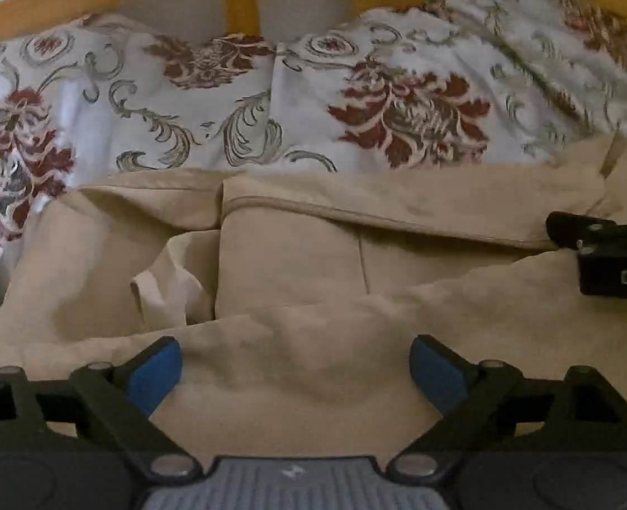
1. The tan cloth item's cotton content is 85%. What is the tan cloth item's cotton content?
The tan cloth item's cotton content is 85%.
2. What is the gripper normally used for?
It is used for grasping and moving objects.
3. Depth estimate for the spot at pixel (53, 256), please. I need it in mm. Leave out the unit.
207
4. distance from the big tan garment at pixel (290, 249) to the spot at pixel (593, 485)? I need it in mm. Leave out the unit.
157
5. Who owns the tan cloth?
Can't tell from the photo.
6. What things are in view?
A tan cloth item, a white fabric with red and green ornate patterns, a black object at the right, some yellowish wood at the top, and a dark gripper with blue pads.
7. Say the depth of the big tan garment at pixel (290, 249). I need it in mm. Leave out the unit.
189
